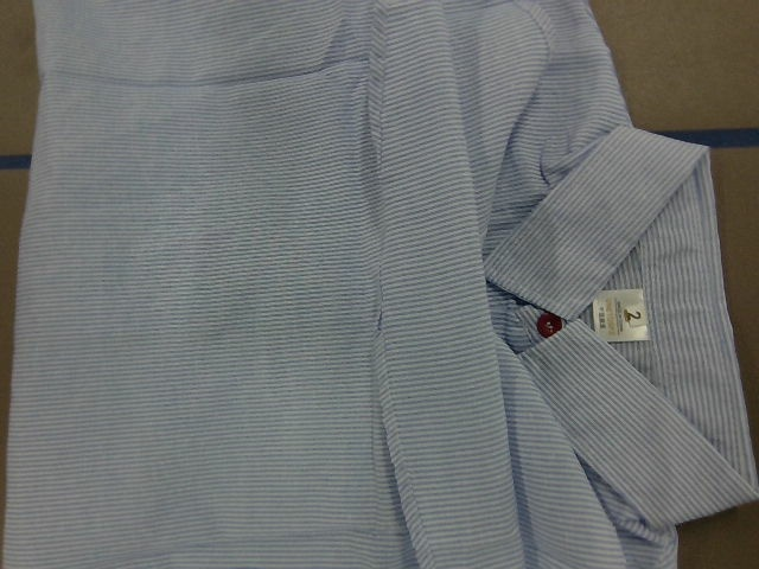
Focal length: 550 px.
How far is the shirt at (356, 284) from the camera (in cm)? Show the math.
Physical size ~ 39.4 cm
Edges: (18, 284), (721, 284)
Size in the image = 721 - 18 = 703 px
Depth = focal length * physical size / size in the image = 550 * 39.4 / 703 = 30.8 cm
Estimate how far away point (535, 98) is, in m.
0.28
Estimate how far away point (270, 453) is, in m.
0.29
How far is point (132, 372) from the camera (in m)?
0.31
